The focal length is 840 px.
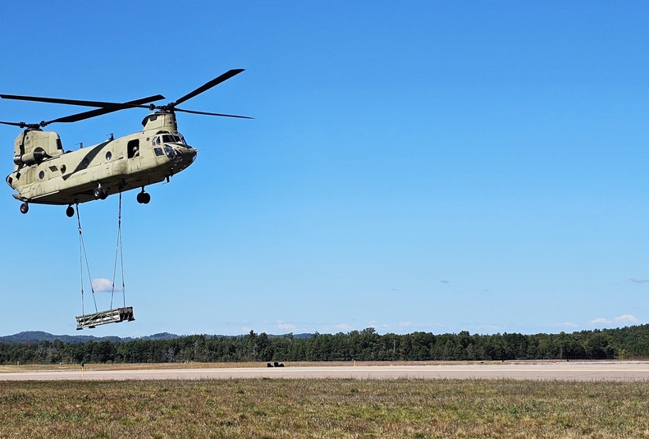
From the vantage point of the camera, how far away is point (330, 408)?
27065 mm

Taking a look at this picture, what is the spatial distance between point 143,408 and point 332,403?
6484mm

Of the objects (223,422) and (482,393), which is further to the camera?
(482,393)

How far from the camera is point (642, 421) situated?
22075mm

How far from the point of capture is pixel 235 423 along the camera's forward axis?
2358 centimetres

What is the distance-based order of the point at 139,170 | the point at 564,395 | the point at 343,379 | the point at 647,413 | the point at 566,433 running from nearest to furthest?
1. the point at 566,433
2. the point at 647,413
3. the point at 564,395
4. the point at 139,170
5. the point at 343,379

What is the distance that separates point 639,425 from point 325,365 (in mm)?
59330

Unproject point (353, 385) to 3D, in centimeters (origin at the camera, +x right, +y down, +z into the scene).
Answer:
(131, 759, 3820)

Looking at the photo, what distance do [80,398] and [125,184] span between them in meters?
9.86

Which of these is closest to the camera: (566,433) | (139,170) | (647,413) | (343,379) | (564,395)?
(566,433)

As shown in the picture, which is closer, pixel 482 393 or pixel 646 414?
pixel 646 414

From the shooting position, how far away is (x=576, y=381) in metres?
37.0

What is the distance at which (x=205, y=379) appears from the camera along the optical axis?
4727cm

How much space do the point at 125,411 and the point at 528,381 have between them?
62.4 feet

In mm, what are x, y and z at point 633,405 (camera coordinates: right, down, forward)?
(9613, 5804, 25994)

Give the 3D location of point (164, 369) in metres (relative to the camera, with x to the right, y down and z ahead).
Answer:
(-13.48, 12.65, 70.28)

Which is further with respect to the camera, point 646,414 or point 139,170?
point 139,170

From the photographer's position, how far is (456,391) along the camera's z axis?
32.9 metres

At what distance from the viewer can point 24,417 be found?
84.3ft

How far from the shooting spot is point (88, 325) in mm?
40582

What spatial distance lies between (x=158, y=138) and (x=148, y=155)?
87cm

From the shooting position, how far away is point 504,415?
2399 cm

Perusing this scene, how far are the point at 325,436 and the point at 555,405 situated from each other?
30.0 ft
